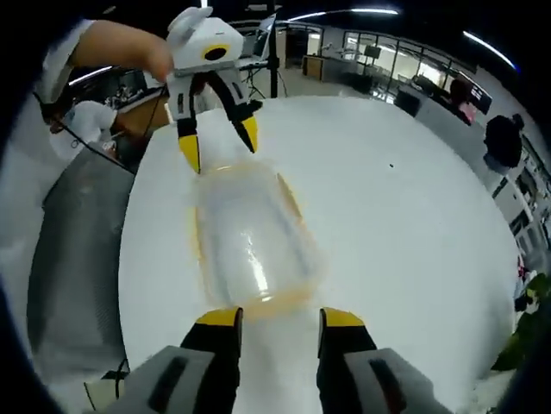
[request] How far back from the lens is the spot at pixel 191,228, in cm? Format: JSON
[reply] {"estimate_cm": 26.0}
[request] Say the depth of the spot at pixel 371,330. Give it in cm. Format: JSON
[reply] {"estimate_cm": 16.2}
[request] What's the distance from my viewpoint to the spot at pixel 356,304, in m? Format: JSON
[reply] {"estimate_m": 0.185}
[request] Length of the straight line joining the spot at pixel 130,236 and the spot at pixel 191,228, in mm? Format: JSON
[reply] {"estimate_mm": 136}
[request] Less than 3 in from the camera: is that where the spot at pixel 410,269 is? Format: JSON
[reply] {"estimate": false}
